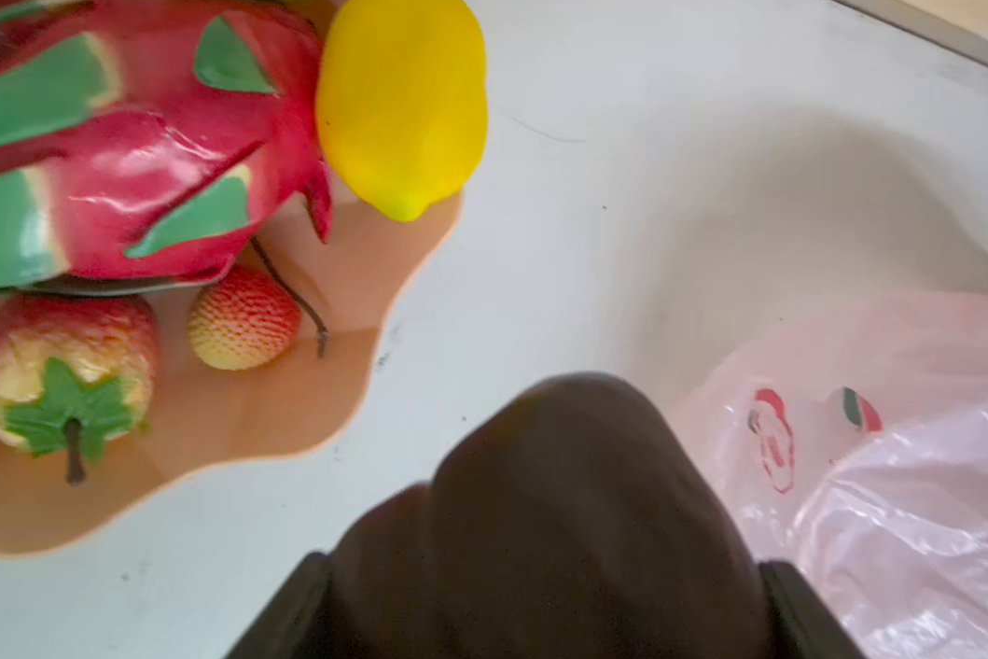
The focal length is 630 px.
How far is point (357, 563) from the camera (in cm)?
7.9
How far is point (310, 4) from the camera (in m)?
0.248
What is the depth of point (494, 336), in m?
0.330
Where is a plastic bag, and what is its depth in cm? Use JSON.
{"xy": [951, 446], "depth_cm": 24.7}
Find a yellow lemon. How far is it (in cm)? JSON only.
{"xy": [403, 73], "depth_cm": 21.1}
